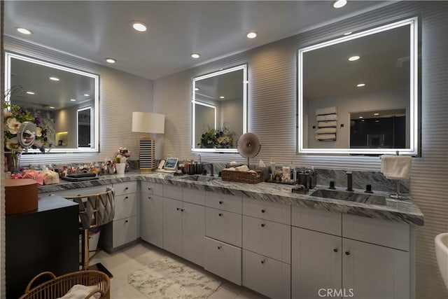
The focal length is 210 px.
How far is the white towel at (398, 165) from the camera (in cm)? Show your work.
Endpoints: (380, 167), (411, 167)
Physical size ≈ 23.4 cm
Size in the image = 411 − 380 = 31 px
Distance from the camera = focal length × physical size ÷ size in the image = 210 × 23.4 ÷ 31 = 158.5 cm
